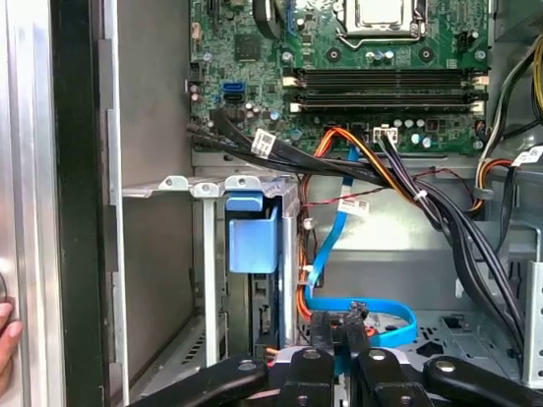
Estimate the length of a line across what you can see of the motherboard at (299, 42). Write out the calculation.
Physical size ≈ 24.1 cm
Edges: (190, 41), (486, 44)
Size in the image = √((486 − 190)² + (44 − 41)²) = 296 px
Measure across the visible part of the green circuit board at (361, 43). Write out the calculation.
Physical size ≈ 24.1 cm
Edges: (191, 41), (487, 45)
Size in the image = √((487 − 191)² + (45 − 41)²) = 296 px
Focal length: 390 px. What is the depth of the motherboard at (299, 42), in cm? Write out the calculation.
Depth = focal length × physical size ÷ size in the image = 390 × 24.1 ÷ 296 = 31.8 cm
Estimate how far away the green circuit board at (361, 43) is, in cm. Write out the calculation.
Depth = focal length × physical size ÷ size in the image = 390 × 24.1 ÷ 296 = 31.8 cm
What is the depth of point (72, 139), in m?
0.17
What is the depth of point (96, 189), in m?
0.17
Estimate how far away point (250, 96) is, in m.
0.32
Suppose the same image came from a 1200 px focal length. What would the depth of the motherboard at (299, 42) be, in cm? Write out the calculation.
Depth = focal length × physical size ÷ size in the image = 1200 × 24.1 ÷ 296 = 97.7 cm
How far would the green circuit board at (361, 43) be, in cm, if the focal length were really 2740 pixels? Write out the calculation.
Depth = focal length × physical size ÷ size in the image = 2740 × 24.1 ÷ 296 = 223.1 cm
